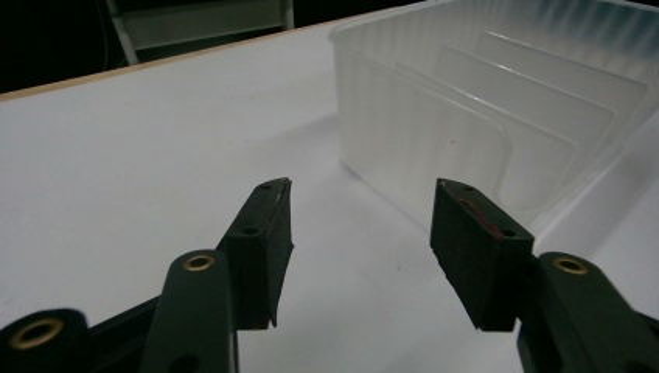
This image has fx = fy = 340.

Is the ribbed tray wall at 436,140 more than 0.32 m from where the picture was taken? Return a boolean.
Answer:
False
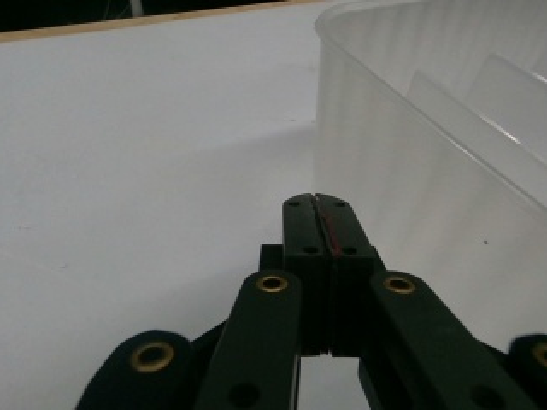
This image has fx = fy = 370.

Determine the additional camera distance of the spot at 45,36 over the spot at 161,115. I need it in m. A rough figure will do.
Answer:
0.06 m.
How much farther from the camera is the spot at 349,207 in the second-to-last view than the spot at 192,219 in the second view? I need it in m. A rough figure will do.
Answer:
0.03 m.
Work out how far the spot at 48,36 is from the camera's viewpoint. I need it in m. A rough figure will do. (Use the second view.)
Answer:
0.29 m.
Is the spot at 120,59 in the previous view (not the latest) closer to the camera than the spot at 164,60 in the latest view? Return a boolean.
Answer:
False
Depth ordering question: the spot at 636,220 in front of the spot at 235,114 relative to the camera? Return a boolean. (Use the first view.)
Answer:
True
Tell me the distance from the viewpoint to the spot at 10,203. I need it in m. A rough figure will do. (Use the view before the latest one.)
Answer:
0.21 m.
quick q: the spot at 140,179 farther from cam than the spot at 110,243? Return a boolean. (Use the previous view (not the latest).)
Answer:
True
